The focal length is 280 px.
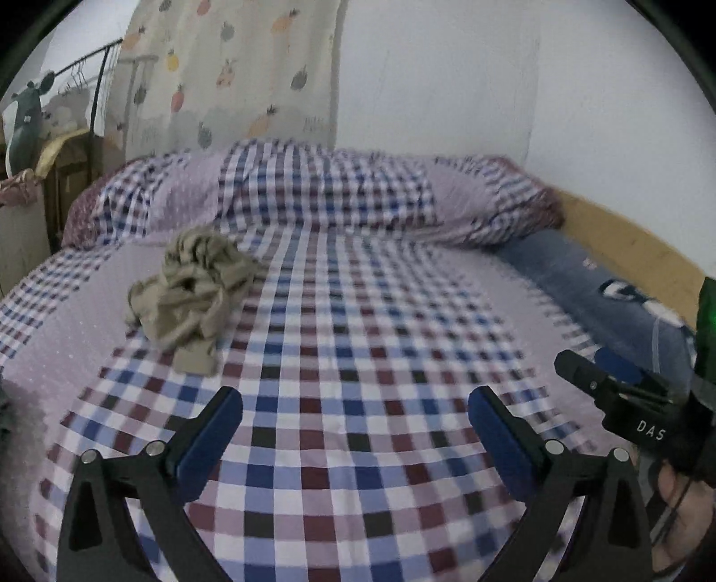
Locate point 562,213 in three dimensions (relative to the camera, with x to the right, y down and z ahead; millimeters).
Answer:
(920, -426, 896)

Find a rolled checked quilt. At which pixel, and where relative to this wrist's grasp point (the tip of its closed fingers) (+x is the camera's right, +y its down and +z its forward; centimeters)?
(322,188), offset (-8.4, -37.8, 59.0)

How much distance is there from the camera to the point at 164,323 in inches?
12.22

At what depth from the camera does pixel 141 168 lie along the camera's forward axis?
2.006 ft

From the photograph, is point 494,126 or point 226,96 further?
point 494,126

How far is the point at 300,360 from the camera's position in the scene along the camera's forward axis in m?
0.356

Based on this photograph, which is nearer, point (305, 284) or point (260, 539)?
point (260, 539)

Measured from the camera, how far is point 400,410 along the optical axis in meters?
0.314

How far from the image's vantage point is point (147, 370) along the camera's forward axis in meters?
0.276

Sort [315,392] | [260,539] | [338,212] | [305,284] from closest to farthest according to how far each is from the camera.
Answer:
[260,539]
[315,392]
[305,284]
[338,212]

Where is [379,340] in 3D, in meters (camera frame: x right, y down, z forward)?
(0.041, 0.045, 0.414)

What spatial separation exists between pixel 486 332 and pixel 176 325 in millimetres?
529

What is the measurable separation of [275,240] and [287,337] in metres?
0.385

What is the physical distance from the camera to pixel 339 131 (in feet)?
3.362

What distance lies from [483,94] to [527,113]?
0.320 m

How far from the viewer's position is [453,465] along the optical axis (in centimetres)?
25.1

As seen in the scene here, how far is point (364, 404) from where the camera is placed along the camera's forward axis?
1.024 feet

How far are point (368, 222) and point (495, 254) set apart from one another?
1.814ft
